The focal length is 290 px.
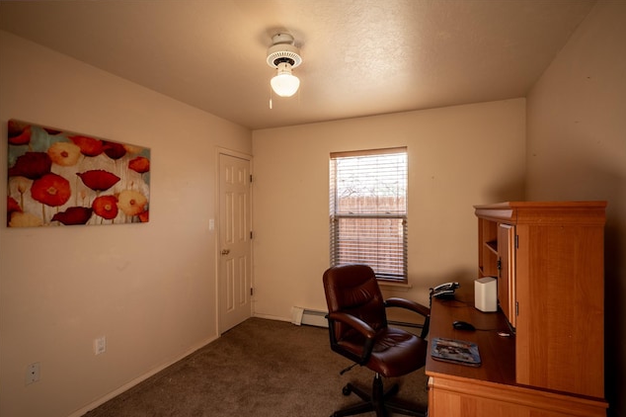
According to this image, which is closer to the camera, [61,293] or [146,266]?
[61,293]

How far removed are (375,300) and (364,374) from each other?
2.33 feet

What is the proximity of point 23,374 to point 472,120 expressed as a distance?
13.4ft

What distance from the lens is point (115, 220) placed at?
225 centimetres

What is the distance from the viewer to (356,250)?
3.43 metres

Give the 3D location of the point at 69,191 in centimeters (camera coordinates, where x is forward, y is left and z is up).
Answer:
(197, 168, 12)

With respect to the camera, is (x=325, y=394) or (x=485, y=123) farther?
(x=485, y=123)

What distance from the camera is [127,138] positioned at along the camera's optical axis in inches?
93.5

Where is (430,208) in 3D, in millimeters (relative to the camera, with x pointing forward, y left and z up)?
(3082, -1272, 6)

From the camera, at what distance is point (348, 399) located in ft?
7.16

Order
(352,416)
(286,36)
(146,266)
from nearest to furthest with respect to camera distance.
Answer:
(286,36)
(352,416)
(146,266)

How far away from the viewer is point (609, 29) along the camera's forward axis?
53.8 inches

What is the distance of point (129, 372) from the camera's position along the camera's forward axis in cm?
236

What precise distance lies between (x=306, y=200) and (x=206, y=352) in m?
2.00

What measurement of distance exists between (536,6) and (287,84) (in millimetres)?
1400

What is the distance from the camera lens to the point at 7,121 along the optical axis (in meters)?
1.70

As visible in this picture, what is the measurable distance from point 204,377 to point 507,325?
238cm

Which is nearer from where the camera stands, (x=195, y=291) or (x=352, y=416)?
(x=352, y=416)

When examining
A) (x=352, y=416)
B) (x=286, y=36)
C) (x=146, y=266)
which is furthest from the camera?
(x=146, y=266)

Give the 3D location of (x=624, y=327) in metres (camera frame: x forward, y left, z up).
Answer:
(1.28, -1.39, -0.53)

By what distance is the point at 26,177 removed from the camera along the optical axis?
176cm

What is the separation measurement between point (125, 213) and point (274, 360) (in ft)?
6.19

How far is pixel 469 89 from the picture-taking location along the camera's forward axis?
2.57m
